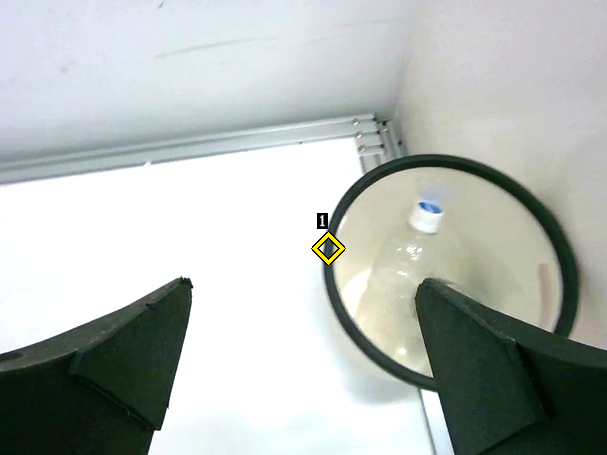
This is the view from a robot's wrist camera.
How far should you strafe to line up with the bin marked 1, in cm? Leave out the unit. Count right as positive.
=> 1.8
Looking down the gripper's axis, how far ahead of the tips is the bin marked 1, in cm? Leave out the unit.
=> 9.9
